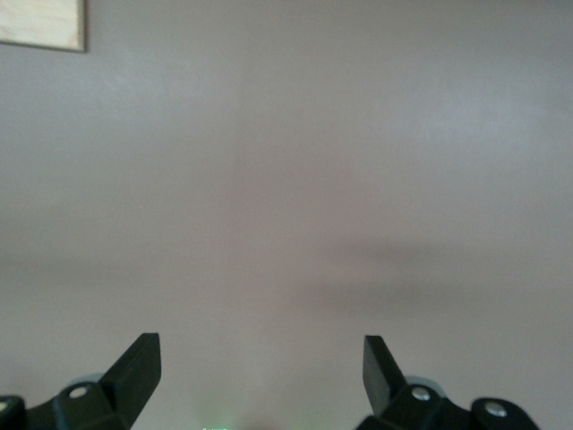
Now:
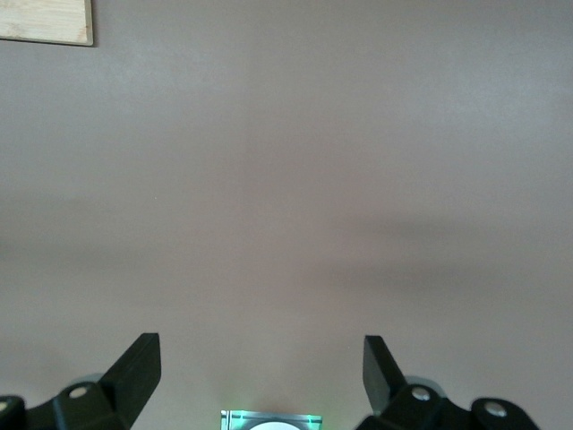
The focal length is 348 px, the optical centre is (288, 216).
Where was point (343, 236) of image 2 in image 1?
[330, 247]
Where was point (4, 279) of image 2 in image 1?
out of view
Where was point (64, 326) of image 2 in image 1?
[37, 340]
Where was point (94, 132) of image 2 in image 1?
[80, 137]
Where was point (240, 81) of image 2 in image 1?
[231, 92]
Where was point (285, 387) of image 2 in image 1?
[269, 404]
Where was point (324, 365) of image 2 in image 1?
[310, 381]
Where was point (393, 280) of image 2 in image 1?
[380, 293]
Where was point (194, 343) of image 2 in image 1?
[176, 358]
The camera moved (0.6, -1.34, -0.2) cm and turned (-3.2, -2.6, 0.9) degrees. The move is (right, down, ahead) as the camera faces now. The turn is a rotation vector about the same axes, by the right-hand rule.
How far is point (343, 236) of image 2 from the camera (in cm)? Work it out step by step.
Match in image 1: (330, 247)
Lens distortion: small
Without the rotation = (330, 247) rotated by (3.2, 2.6, -0.9) degrees = (346, 227)
Shift in y = 227 − 236 = -9 px, too small to triangulate
Depth ≈ 57.9 cm
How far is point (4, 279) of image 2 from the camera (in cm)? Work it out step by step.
Match in image 1: out of view, so can't triangulate
Depth ≈ 59.1 cm
